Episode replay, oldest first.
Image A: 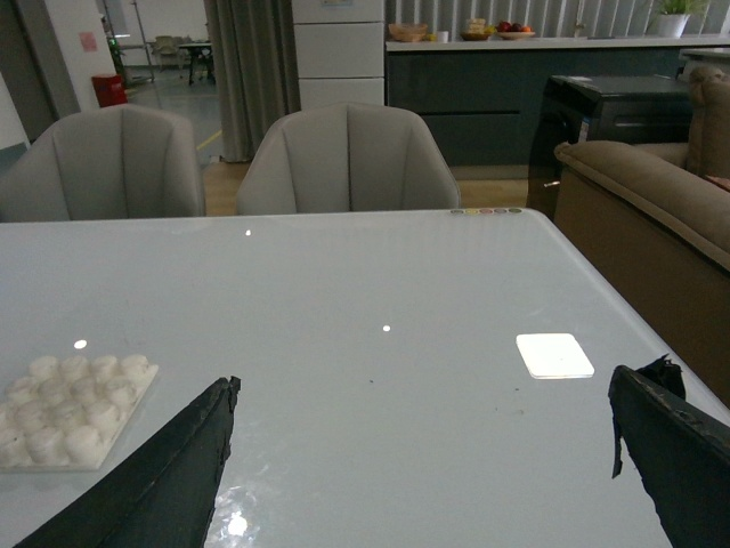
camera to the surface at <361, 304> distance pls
24.6 inches
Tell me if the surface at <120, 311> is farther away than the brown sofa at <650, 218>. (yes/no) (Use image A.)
no
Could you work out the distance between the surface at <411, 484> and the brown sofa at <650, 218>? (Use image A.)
42.1 inches
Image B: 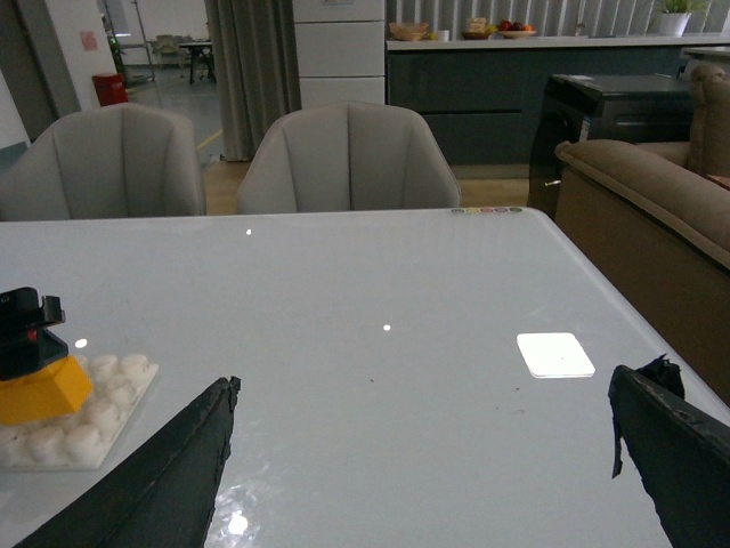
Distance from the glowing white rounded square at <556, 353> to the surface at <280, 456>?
12.9 inches
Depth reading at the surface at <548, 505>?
14.1 inches
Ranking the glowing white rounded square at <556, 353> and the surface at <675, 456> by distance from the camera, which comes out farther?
the glowing white rounded square at <556, 353>
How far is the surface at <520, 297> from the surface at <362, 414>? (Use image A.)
12.1 inches
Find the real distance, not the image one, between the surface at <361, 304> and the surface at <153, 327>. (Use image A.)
10.7 inches
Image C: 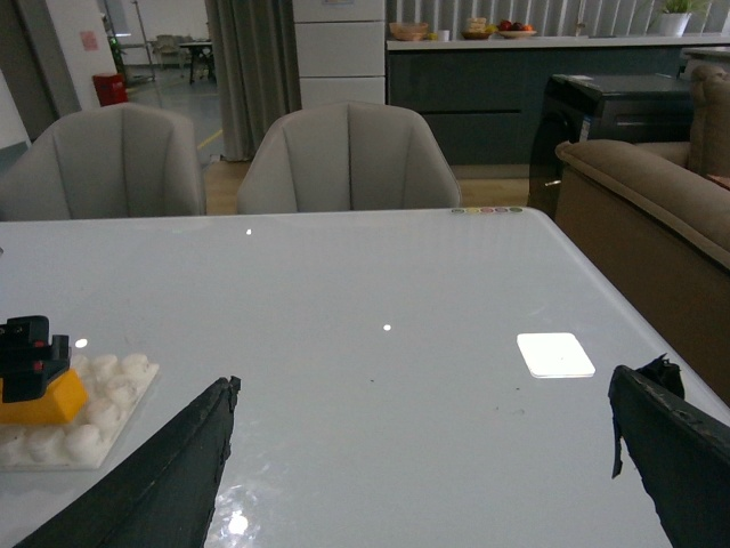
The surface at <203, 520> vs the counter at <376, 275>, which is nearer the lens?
the surface at <203, 520>
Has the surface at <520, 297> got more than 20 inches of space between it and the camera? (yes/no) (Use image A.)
yes
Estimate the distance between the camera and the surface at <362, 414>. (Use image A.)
17.6 inches
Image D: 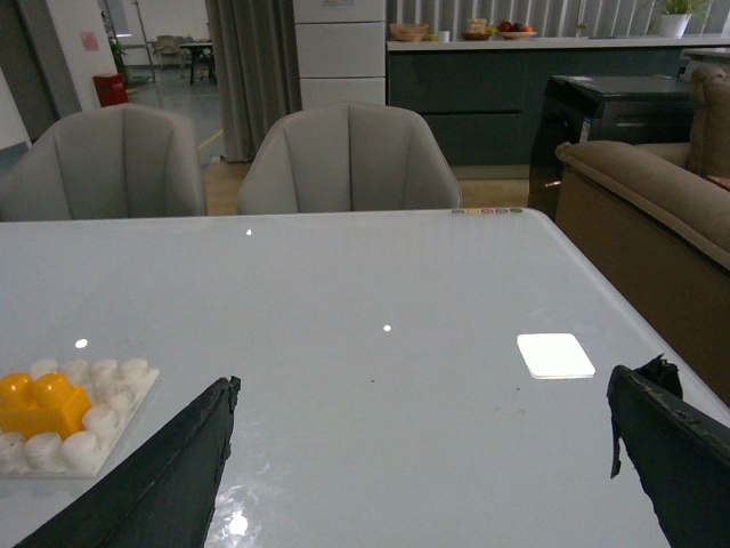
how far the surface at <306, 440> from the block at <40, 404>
9.0 inches
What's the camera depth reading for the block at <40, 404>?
15.0 inches
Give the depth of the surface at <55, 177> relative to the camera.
38.8 inches
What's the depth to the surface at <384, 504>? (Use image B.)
14.2 inches
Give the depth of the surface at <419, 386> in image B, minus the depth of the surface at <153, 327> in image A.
-4.0 inches
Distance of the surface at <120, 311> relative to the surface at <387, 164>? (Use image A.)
23.8 inches
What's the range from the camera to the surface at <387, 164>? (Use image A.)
38.6 inches
